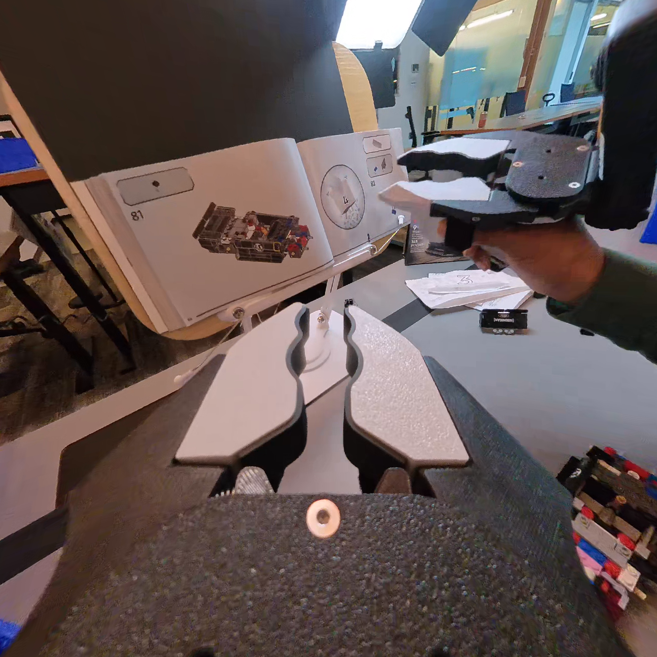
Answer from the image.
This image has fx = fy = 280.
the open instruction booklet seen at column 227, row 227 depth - 24.2 cm.
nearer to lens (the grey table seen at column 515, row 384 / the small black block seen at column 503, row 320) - The grey table.
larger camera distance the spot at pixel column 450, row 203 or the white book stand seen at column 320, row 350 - The white book stand seen at column 320, row 350.
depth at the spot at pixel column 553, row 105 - 406.6 cm.
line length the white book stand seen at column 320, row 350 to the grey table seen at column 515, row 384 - 27.1 cm.
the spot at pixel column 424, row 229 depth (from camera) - 24.9 cm.
